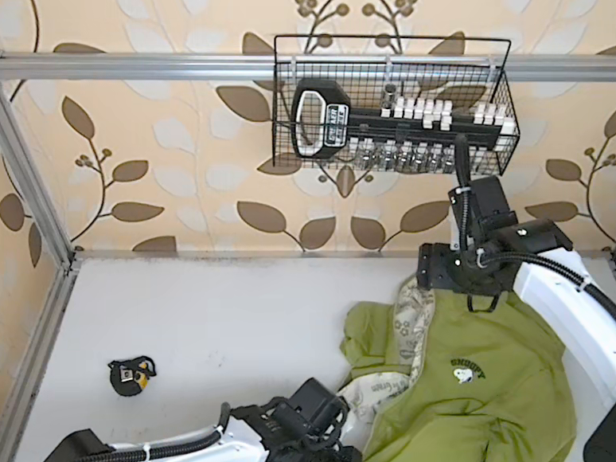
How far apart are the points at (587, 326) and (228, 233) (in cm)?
81.0
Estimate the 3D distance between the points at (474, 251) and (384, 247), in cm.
56.6
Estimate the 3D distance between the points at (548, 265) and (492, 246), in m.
0.072
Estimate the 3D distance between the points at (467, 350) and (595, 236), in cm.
47.2
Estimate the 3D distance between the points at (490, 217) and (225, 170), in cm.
56.7
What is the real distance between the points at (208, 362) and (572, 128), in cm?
77.2
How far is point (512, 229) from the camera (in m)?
0.663
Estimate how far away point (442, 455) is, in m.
0.889
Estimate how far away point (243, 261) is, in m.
1.222
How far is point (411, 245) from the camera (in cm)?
125.0
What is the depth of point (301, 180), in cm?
112.3
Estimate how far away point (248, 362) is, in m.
1.056
